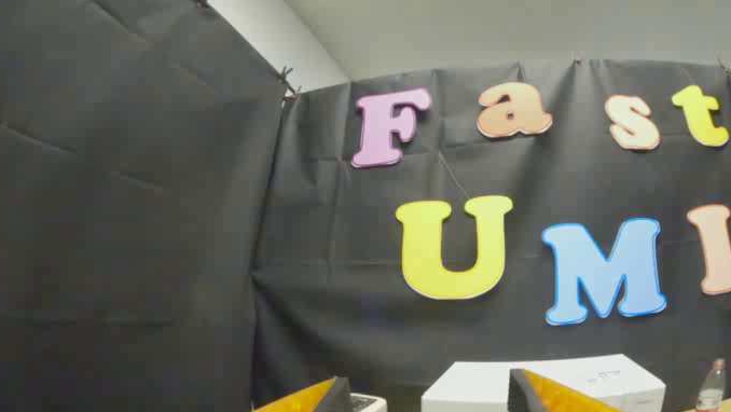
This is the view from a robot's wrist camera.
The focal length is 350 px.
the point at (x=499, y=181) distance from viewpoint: 97.8 cm
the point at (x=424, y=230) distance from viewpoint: 100.4 cm
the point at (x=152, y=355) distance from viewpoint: 68.7 cm
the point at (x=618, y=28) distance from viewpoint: 166.5 cm
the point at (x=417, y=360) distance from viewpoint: 86.1 cm
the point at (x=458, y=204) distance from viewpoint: 100.2 cm
